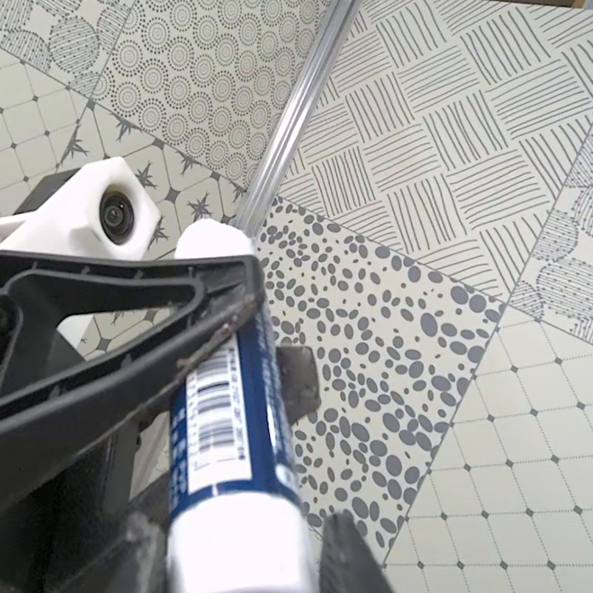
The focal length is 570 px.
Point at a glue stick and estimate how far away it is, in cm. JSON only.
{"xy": [241, 548], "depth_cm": 9.0}
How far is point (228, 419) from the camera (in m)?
0.107
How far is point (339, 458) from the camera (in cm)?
71.4
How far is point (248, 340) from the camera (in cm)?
12.3
